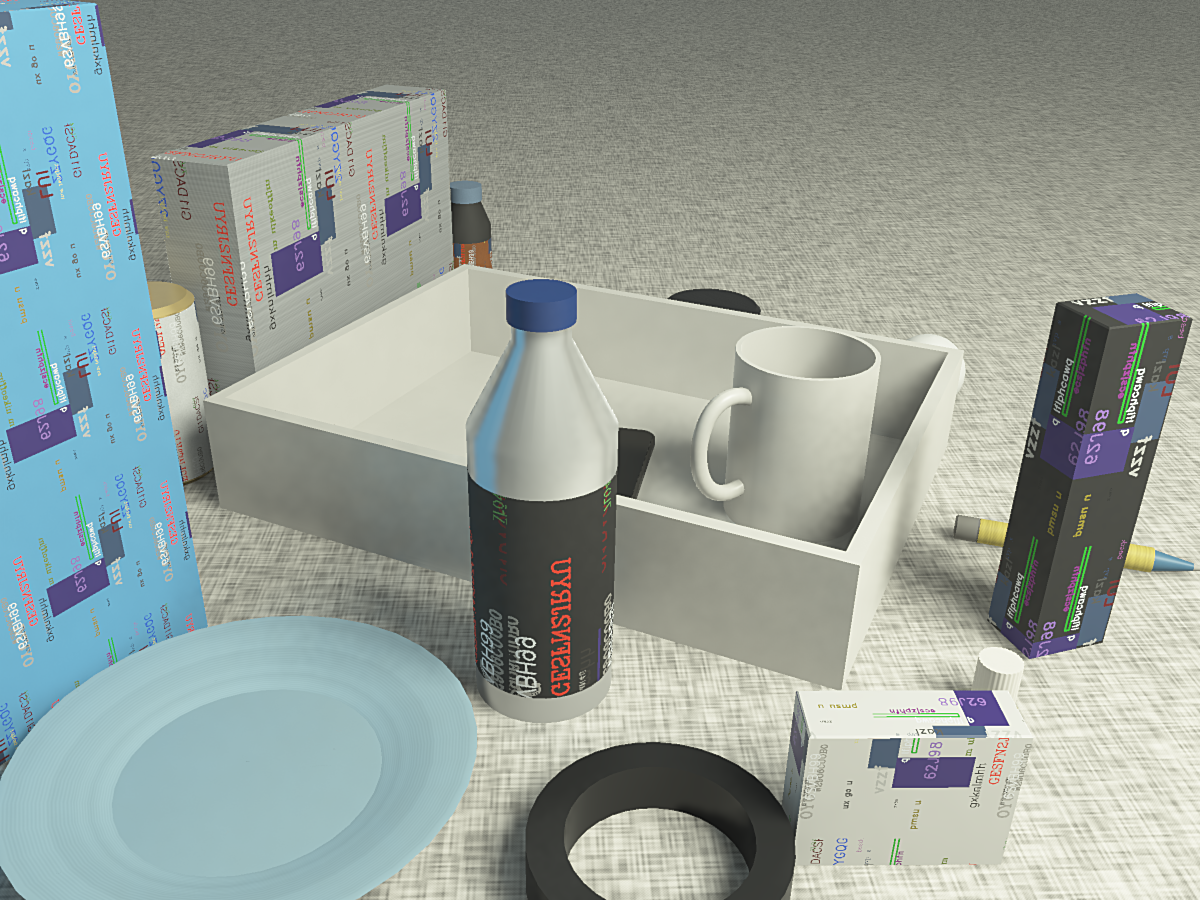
The bottle at (542, 517) is how far from the camera? (in cm) Answer in JSON.
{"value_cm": 47.9}
Let me know the depth of the plate at (240, 768). (in cm) Answer in JSON.
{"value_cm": 49.5}
Judging by depth only, is the spot at (621, 546) nearer to the viewer than the box at (904, 776)? Answer in JSON.
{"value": false}
Tell me by how much the spot at (1187, 178) is farther from the camera than the spot at (68, 511). (in cm) Answer in JSON.
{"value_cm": 104.8}
What's the camera depth reading for the spot at (1041, 330)? (in cm) Answer in JSON.
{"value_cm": 101.0}
Depth reading at the spot at (400, 434)? (in cm) Answer in JSON.
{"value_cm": 79.4}
